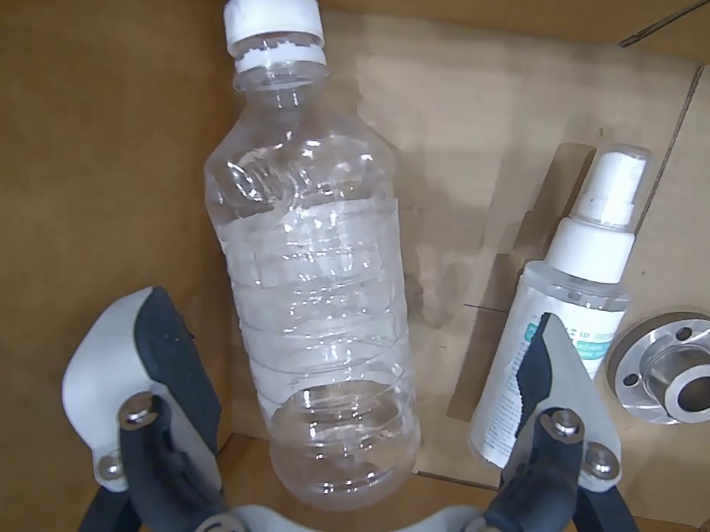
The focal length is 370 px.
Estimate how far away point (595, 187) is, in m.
0.131
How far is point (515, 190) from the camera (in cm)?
15.0
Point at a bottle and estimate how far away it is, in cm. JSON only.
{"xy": [577, 278], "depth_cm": 13.7}
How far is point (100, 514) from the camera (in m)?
0.073
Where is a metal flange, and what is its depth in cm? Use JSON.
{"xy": [676, 367], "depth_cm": 15.5}
